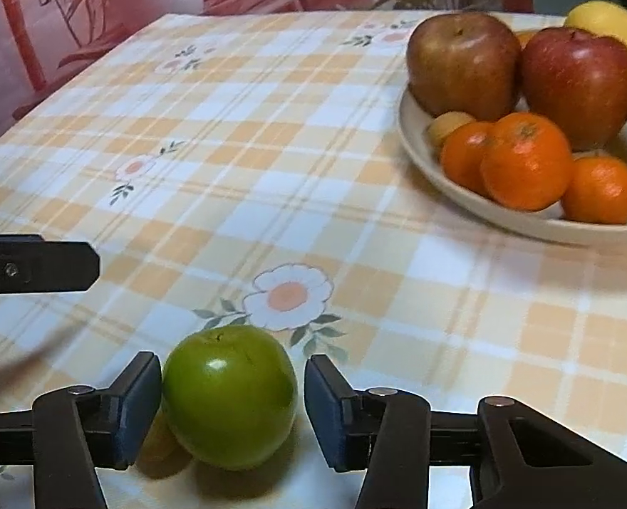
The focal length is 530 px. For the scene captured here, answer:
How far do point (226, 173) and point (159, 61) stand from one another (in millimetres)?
252

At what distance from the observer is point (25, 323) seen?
25.9 centimetres

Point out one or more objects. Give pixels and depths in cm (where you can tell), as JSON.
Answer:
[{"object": "worktop", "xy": [543, 352], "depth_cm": 18.3}, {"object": "cream plate", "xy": [422, 153]}, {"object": "green apple", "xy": [230, 406], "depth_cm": 13.1}]

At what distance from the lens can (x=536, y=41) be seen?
0.755ft

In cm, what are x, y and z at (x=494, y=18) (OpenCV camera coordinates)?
(10.2, -12.5, 25.6)

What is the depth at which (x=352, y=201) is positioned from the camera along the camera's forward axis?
269 mm

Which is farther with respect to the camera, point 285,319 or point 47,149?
point 47,149

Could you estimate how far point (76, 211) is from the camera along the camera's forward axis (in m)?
0.326

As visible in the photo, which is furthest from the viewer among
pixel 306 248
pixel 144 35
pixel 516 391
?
pixel 144 35

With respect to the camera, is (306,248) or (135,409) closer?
(135,409)

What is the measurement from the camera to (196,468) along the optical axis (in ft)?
0.589

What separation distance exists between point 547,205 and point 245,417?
0.138m

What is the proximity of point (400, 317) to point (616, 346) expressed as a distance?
0.292ft

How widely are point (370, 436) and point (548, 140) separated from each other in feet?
0.463

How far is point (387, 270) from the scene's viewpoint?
0.232 meters

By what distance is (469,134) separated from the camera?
22.8cm

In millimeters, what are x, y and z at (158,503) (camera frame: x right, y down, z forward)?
(-53, 91, 171)

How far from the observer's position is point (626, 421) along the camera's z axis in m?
0.154
